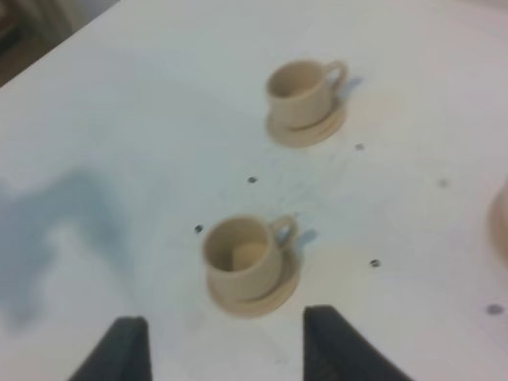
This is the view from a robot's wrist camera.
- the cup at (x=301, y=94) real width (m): 0.062
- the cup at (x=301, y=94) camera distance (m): 0.552
